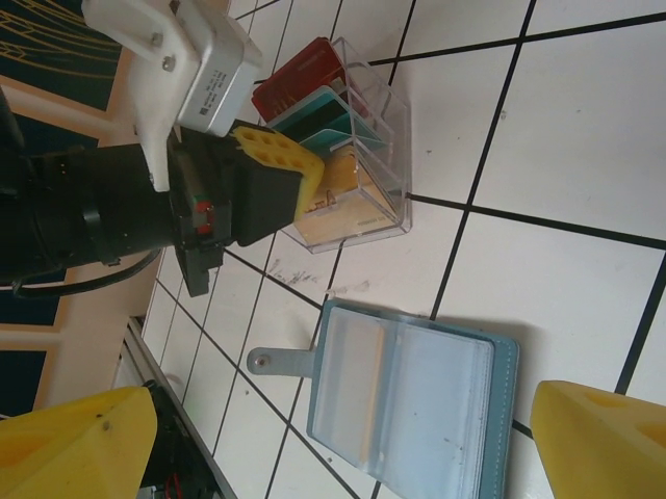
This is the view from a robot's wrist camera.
Q1. Depth to point (191, 362), please.
A1. around 0.493 m

Q2. Distance from point (191, 362) to point (634, 320)?
A2. around 0.449 m

Q3. Can you tell how far point (608, 231) is from the camera?
A3. around 0.184 m

Q4. I need the actual distance from point (159, 458) to point (471, 134), not the on-screen one.
A4. around 0.446 m

Q5. Which has more distance from the camera: point (134, 250) or point (239, 253)?
A5. point (239, 253)

Q6. Work out how far point (634, 320) is from the camera's viewpoint.
A6. around 0.171 m

Q7. Using depth, how far is point (608, 231) from point (134, 250)?
A7. around 0.227 m

Q8. Need depth of point (159, 458) from the camera.
A8. around 0.443 m

